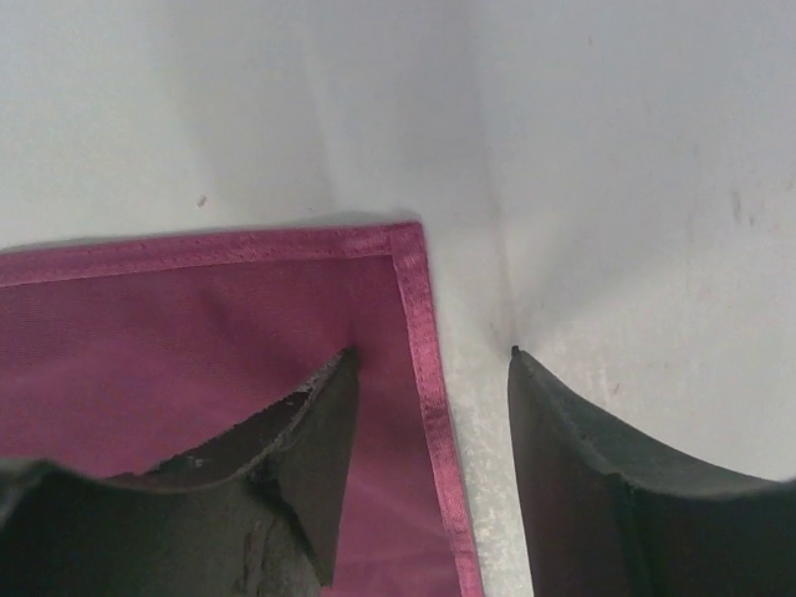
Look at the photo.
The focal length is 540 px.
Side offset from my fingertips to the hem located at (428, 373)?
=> 0.1 cm left
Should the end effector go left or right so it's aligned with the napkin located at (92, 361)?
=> left
